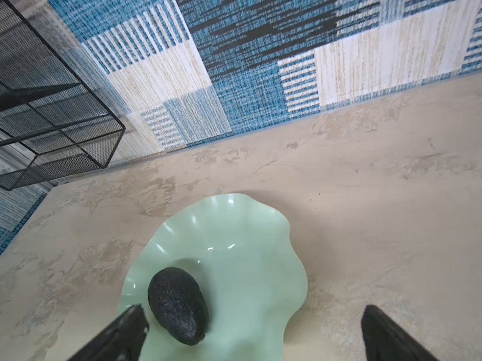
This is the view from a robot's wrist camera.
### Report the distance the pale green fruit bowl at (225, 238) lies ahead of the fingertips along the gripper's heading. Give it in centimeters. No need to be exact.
Estimated 20 centimeters.

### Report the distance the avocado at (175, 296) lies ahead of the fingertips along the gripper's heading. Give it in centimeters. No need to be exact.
Estimated 12 centimeters.

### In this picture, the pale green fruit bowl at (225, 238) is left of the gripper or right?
Left, that's it.

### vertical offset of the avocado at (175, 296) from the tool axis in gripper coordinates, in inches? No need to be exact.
You'd move 5 inches down.

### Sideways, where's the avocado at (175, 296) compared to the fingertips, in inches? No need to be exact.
That's 3 inches to the left.

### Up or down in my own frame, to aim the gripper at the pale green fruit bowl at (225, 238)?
The gripper should go down.

